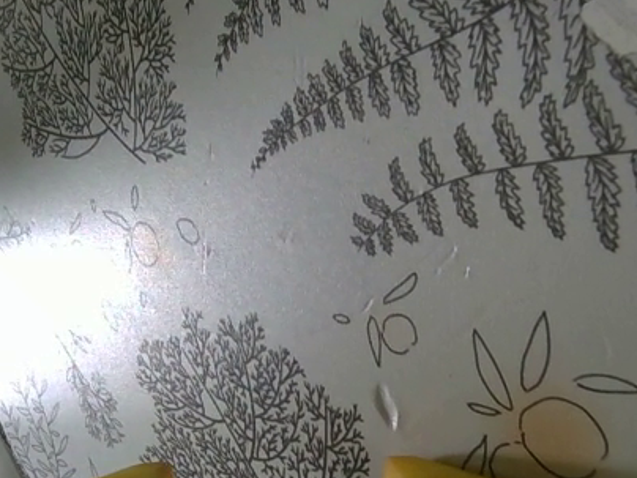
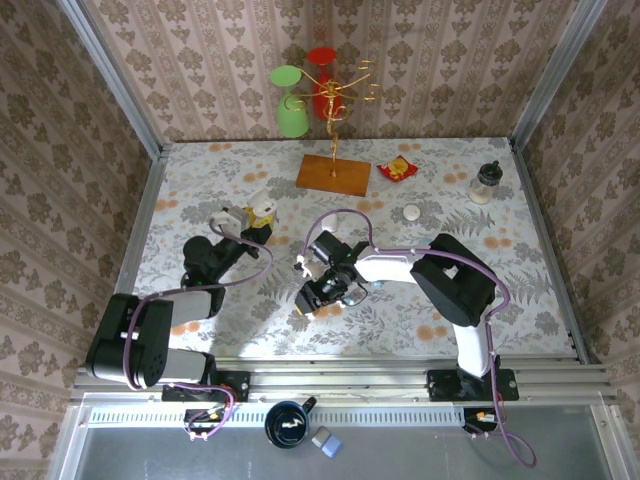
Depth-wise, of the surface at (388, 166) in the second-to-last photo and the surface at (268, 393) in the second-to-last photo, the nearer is the surface at (388, 166) in the second-to-last photo.
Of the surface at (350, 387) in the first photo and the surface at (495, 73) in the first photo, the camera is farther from the surface at (350, 387) in the first photo.
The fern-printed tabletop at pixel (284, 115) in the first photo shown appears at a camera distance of 9.6 centimetres.
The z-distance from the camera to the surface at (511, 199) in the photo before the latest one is 7.7 centimetres.
